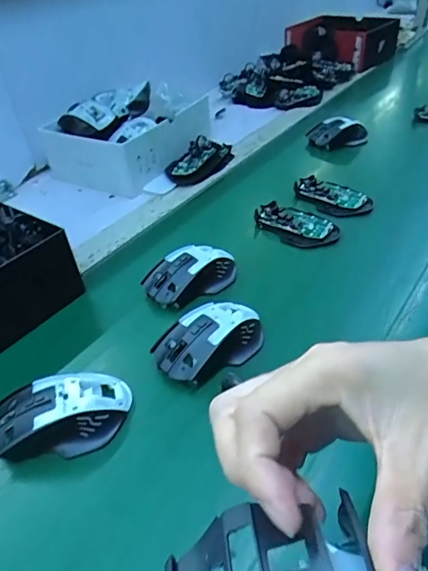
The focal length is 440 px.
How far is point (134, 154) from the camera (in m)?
0.755
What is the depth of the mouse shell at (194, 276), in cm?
51.4
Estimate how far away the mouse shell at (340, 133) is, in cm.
81.3
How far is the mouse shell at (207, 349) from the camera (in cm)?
42.9
